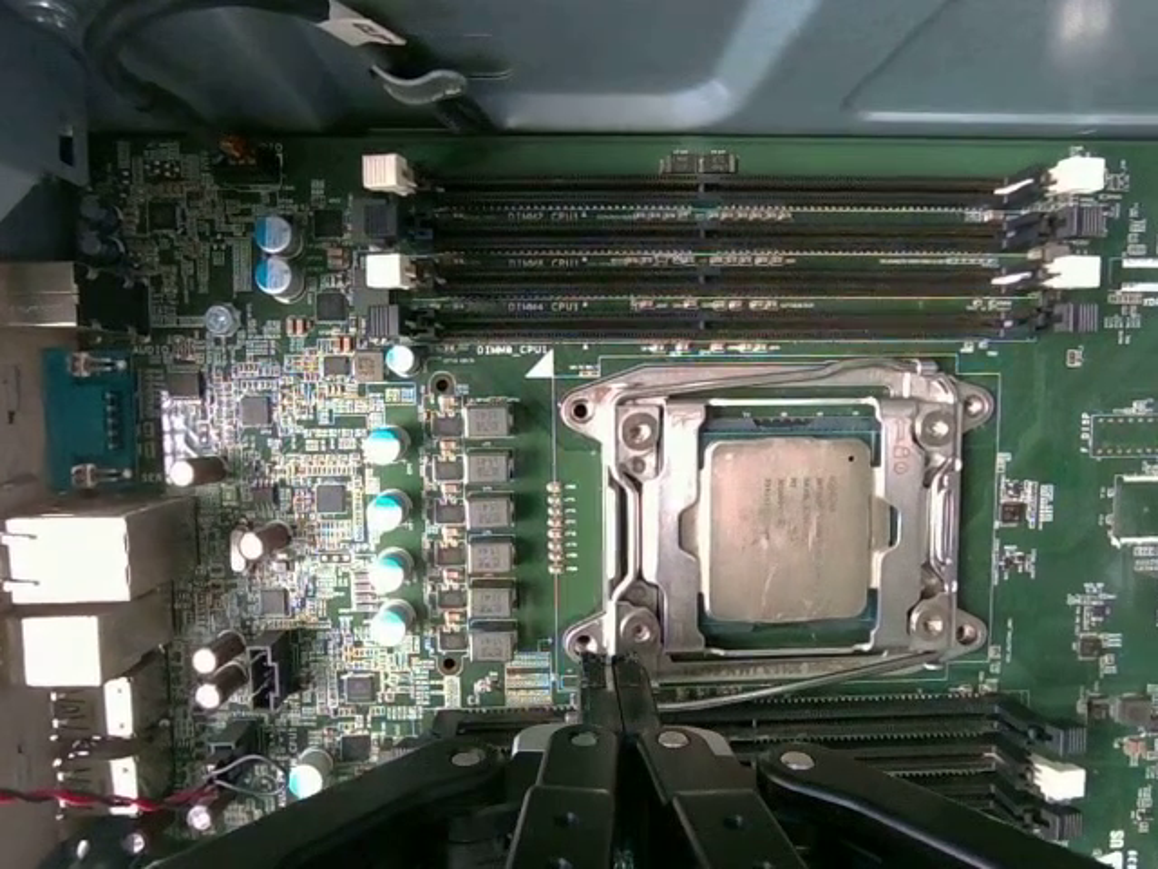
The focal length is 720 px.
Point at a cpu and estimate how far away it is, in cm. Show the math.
Pixel: (797, 531)
Edges: (784, 437), (784, 621)
Apparent size = 621 − 437 = 184 px
True size ≈ 4.3 cm
Distance from the camera = focal length × true size ÷ apparent size = 720 × 4.3 ÷ 184 = 16.8 cm
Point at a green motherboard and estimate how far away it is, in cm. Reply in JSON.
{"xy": [326, 362], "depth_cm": 16.6}
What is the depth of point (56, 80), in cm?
11.9
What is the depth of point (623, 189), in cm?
16.5
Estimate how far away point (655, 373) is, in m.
0.168
